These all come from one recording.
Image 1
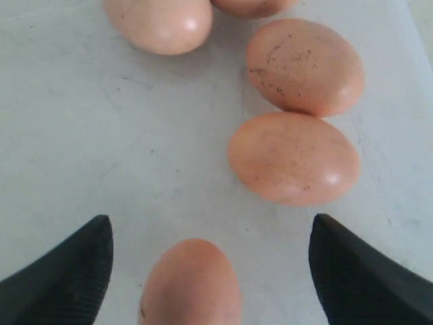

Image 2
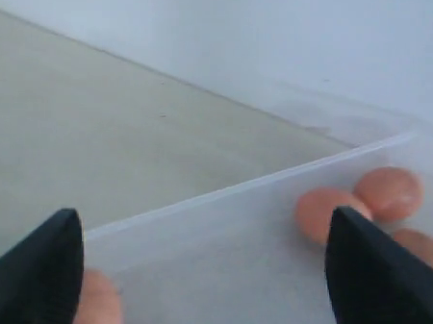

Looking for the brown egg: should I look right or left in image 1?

right

